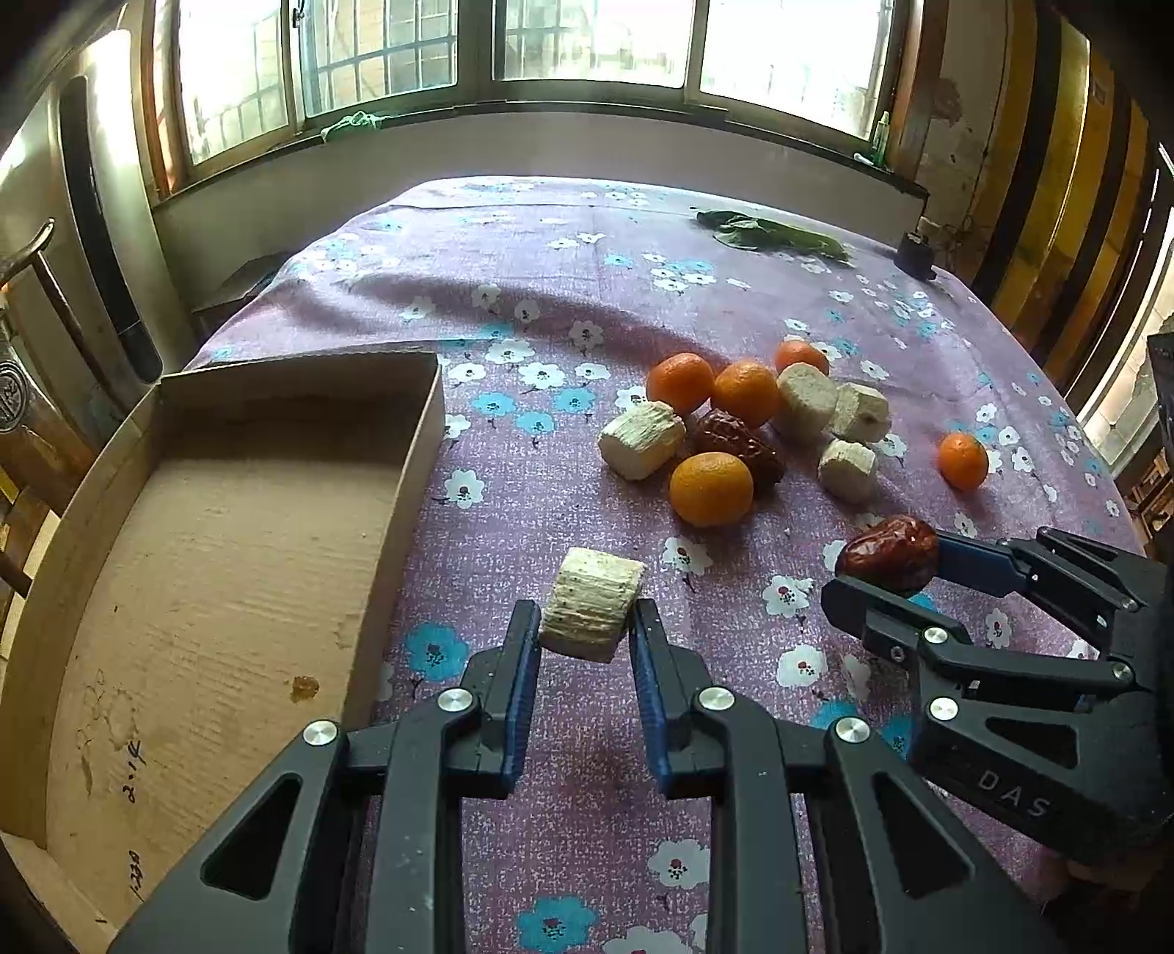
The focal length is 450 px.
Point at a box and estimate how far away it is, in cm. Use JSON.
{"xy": [210, 604], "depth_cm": 13.7}
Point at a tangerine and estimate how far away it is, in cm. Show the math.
Location: (711, 488)
Opposite edges: (711, 452), (711, 526)
Span in pixels = 526 - 452 = 74 px
Physical span ≈ 2.9 cm
Depth = focal length * physical span / span in pixels = 450 * 2.9 / 74 = 17.6 cm
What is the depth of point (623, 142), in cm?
93.5
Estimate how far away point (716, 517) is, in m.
0.172
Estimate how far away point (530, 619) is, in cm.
10.9
